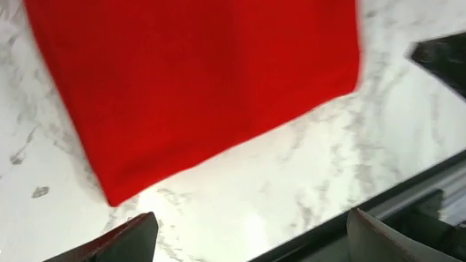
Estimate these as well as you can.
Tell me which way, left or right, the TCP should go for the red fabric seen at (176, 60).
left
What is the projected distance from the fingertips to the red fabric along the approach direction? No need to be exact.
approx. 139 mm
